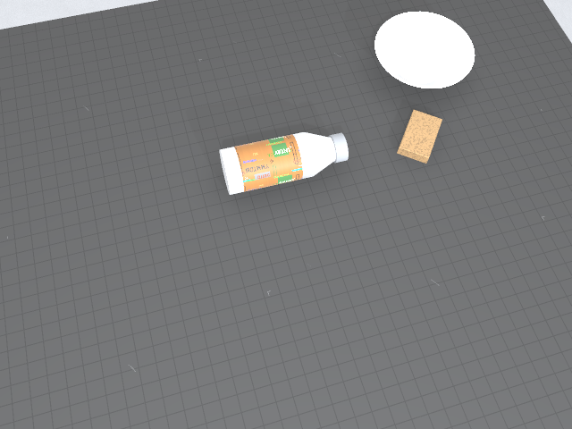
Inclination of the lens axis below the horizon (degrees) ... 64
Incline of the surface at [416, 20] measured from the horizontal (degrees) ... 48
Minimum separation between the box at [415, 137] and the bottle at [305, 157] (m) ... 0.062
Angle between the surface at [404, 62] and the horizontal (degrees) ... 0
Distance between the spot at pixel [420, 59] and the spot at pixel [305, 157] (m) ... 0.221
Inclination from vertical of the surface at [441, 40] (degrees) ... 42
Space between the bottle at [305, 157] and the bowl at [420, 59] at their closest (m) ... 0.095
